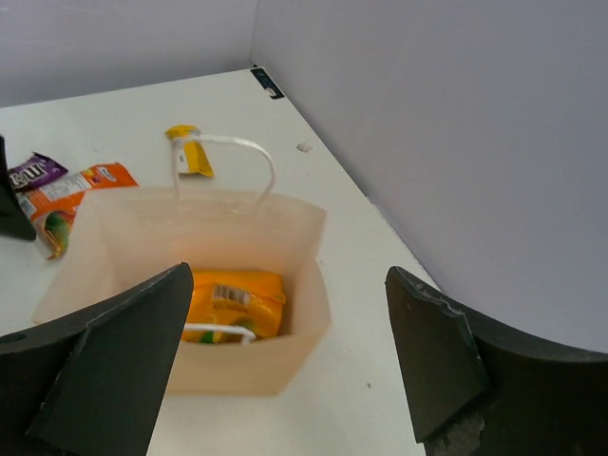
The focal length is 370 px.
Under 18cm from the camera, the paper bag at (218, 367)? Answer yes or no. No
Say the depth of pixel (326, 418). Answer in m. Close to 0.503m.
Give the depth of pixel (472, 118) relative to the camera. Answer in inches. Roughly 20.4in from the viewpoint.
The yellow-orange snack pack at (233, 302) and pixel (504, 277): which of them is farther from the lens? The more distant is pixel (504, 277).
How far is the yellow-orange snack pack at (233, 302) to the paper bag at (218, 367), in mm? Roughly 78mm in a straight line.
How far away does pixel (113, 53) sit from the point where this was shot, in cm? Close to 72.0cm.
